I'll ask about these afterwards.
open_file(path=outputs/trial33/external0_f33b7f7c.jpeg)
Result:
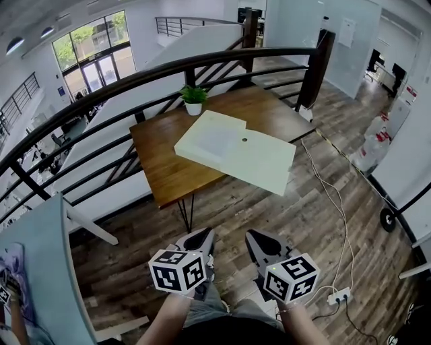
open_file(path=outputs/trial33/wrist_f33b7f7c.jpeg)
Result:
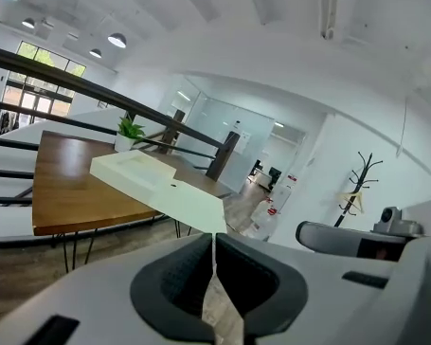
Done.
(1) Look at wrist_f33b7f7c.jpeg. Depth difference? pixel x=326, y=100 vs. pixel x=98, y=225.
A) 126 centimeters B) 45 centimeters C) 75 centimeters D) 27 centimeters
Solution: A)
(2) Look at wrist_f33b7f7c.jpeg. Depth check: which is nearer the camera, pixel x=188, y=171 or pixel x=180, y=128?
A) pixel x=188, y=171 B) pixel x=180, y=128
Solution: A)
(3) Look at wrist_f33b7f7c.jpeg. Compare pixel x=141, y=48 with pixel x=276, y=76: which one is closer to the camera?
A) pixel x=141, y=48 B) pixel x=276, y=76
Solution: B)
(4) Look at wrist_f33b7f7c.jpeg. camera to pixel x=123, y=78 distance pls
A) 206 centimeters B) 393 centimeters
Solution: B)
